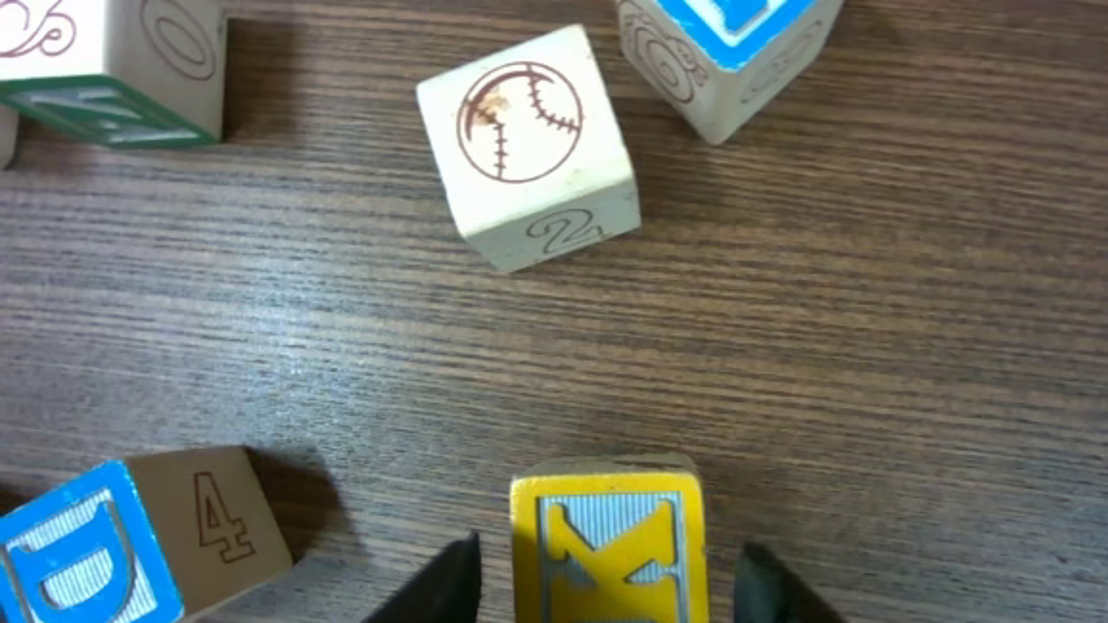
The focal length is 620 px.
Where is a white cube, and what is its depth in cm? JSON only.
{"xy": [518, 112], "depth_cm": 10.3}
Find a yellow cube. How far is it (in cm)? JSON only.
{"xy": [606, 510], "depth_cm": 9.5}
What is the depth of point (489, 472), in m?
0.129
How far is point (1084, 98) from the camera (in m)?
0.125
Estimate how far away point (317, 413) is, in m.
0.133
